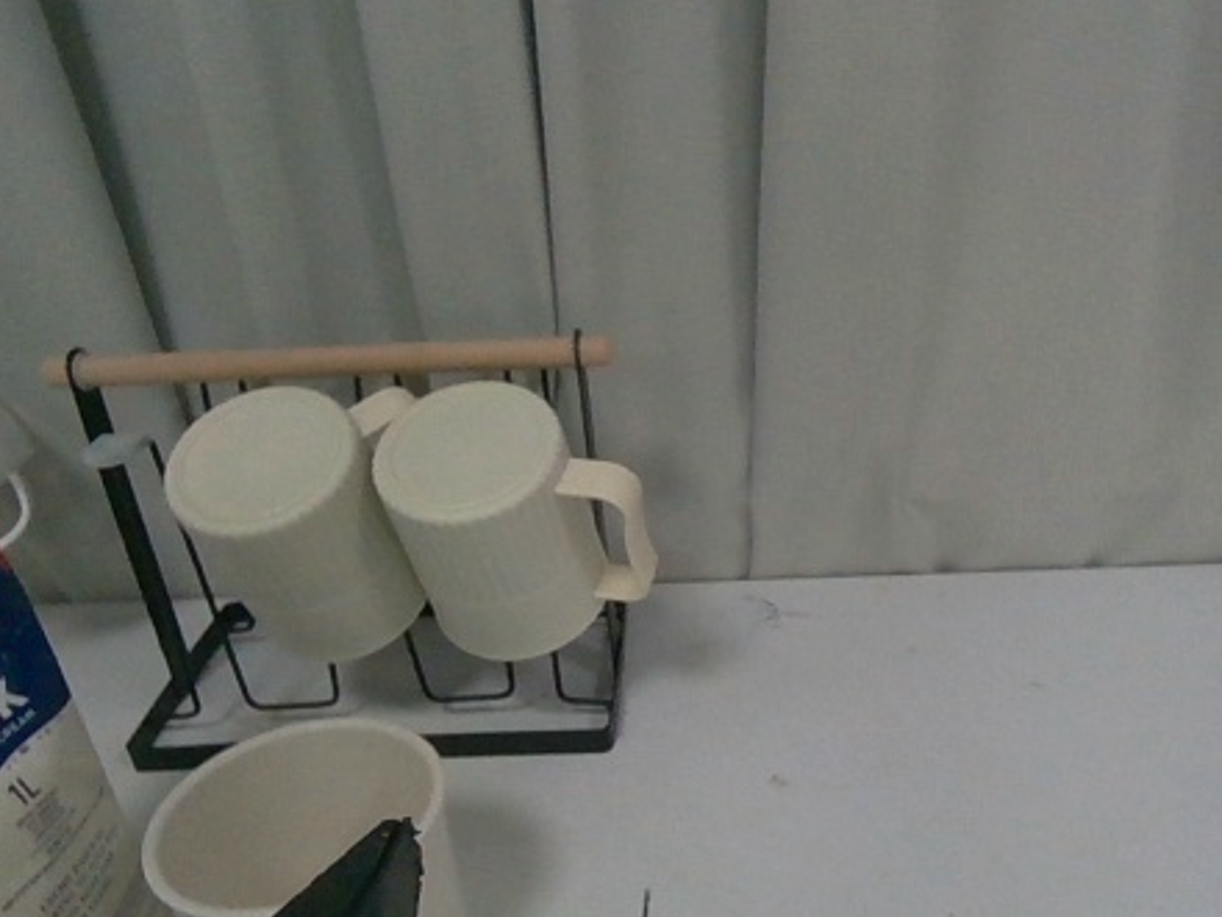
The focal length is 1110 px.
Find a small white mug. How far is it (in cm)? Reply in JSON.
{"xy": [270, 482], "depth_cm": 40.4}
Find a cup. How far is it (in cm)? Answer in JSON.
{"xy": [487, 493], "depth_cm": 40.3}
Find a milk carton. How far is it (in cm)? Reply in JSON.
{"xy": [4, 912], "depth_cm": 32.3}
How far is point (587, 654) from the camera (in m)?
0.553
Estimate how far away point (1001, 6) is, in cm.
45.0
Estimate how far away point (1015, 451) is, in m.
0.577
